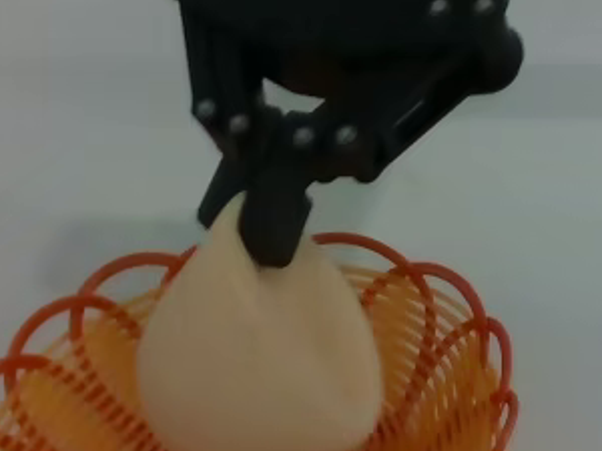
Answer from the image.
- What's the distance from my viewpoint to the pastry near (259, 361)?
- Looks like 26 centimetres.
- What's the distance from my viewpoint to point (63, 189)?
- Looks like 50 centimetres.
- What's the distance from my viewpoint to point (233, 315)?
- Looks like 26 centimetres.
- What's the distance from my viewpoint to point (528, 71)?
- Looks like 61 centimetres.
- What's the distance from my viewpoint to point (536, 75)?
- Looks like 61 centimetres.
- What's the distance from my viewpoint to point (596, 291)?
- Looks like 45 centimetres.
